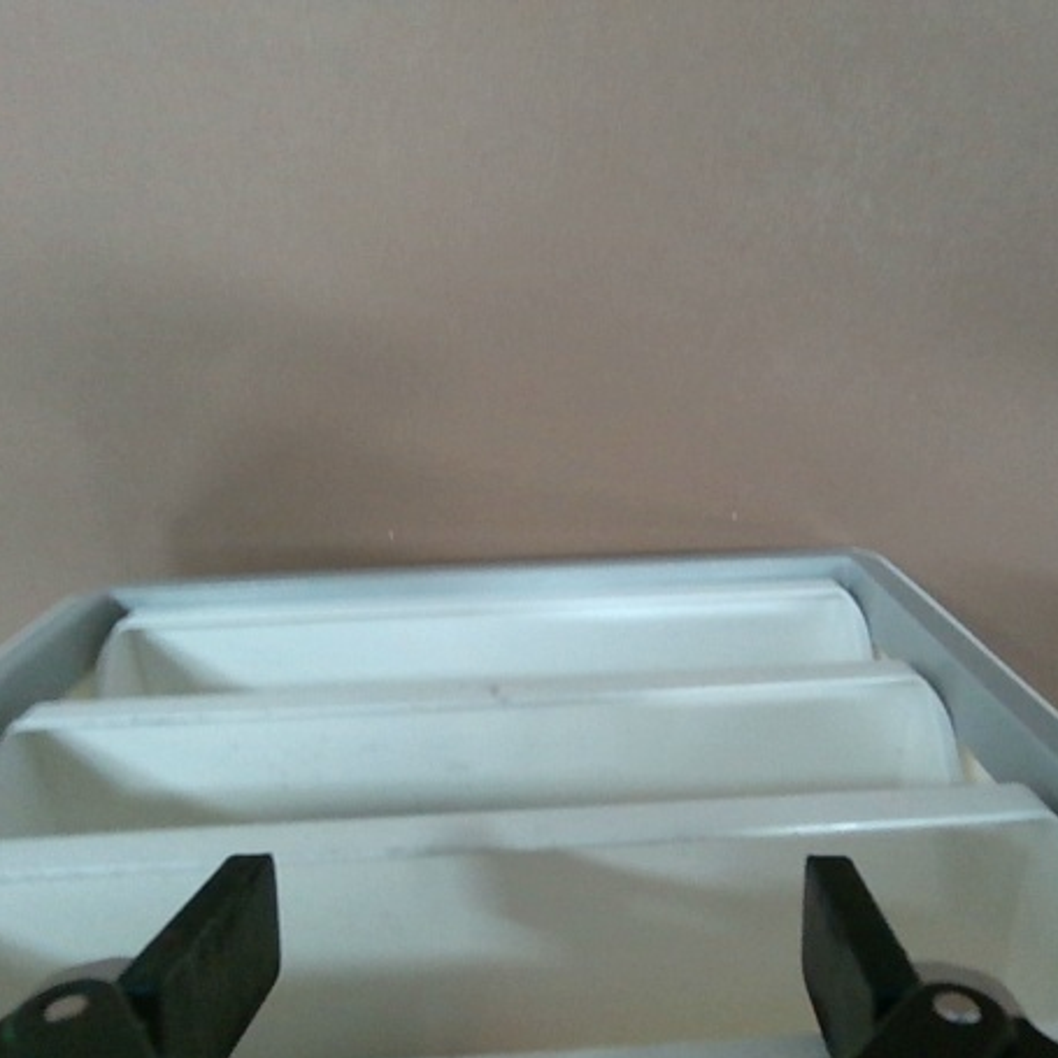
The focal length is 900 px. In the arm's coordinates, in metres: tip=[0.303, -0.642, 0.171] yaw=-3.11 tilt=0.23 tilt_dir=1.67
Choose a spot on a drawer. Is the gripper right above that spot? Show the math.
Drawer: at (477, 896)
Where the gripper would land: (543, 908)
Offset right in the image ≈ -0.015 m
Offset up in the image ≈ -0.015 m
Image right, in the arm's axes = (cos(yaw), sin(yaw)) = (cos(-3.11), sin(-3.11)) = (-1.000, -0.032)
Image up, in the arm's axes = (-sin(yaw), cos(yaw)) = (0.032, -1.000)
Move = offset right · image right + offset up · image up = -0.015 · (-1.000, -0.032) + (-0.015) · (0.032, -1.000) = (0.015, 0.015) m
New position = tip + move = (0.303, -0.642) + (0.015, 0.015) = (0.318, -0.627) m
Length of the move = √(0.015² + 0.015²) = 0.021 m
Lined up (within 0.02 m)? 0.021 ≥ 0.02, so no
